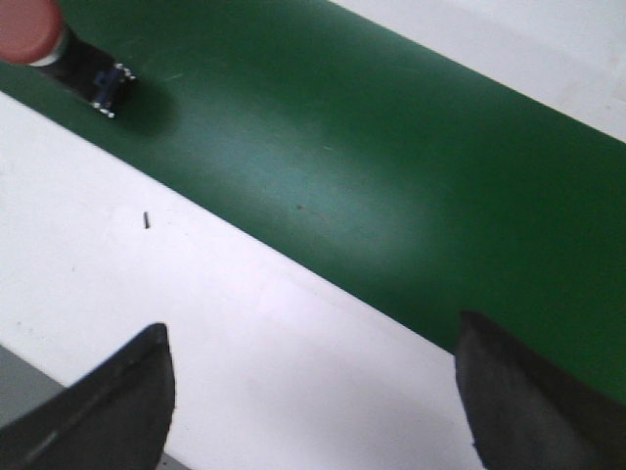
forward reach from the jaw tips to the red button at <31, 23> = 115 mm
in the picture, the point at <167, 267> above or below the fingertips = above
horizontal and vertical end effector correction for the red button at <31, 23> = left by 117 mm, then up by 78 mm
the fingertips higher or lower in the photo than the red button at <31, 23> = lower
